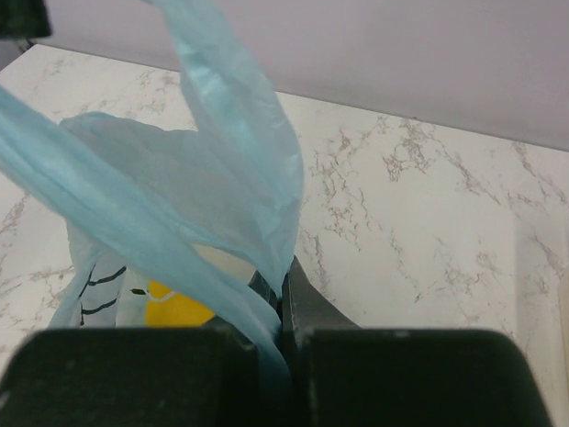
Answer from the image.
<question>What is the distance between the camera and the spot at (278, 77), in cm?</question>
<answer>61.1 centimeters</answer>
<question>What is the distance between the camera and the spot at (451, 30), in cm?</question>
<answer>46.6 centimeters</answer>
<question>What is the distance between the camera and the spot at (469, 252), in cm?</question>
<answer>43.5 centimeters</answer>
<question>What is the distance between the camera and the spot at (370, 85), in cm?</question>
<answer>56.8 centimeters</answer>
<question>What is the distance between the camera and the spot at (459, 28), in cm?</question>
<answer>46.1 centimeters</answer>
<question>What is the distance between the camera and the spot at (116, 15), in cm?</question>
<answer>61.7 centimeters</answer>
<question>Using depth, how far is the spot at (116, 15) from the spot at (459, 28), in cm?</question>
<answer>55.3 centimeters</answer>
